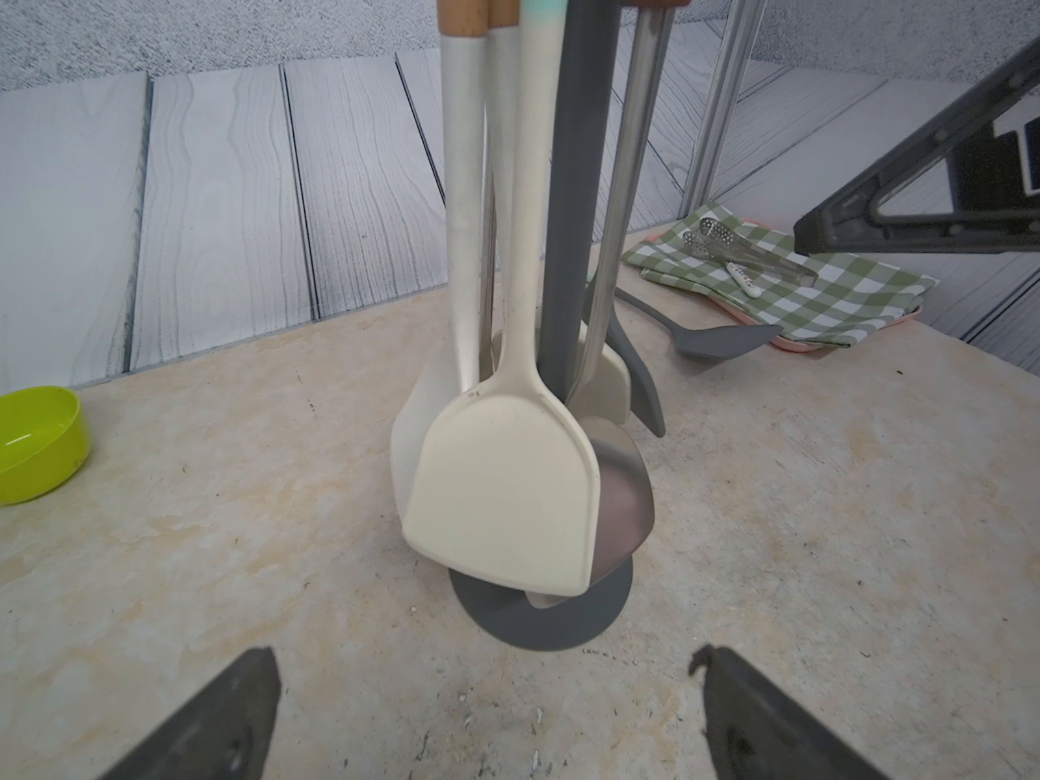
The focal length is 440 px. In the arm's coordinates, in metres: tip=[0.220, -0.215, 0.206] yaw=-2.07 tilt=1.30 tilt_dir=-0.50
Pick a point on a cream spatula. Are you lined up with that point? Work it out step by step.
Cream spatula: at (501, 485)
Where the gripper would land if lowered straight down: below the picture
Error right in the picture ≈ 0.012 m
Error up in the picture ≈ 0.092 m
Picture right, in the arm's axes = (cos(yaw), sin(yaw)) = (cos(-2.07), sin(-2.07)) = (-0.479, -0.878)
Picture up, in the arm's axes = (-sin(yaw), cos(yaw)) = (0.878, -0.479)
Move = error right × picture right + error up × picture up = 0.012 × (-0.479, -0.878) + 0.092 × (0.878, -0.479) = (0.075, -0.055) m
Goal = tip + move = (0.220, -0.215) + (0.075, -0.055) = (0.295, -0.270) m
Length of the move = √(0.075² + (-0.055)²) = 0.093 m
Lined up (within 0.02 m)? 0.093 ≥ 0.02, so no
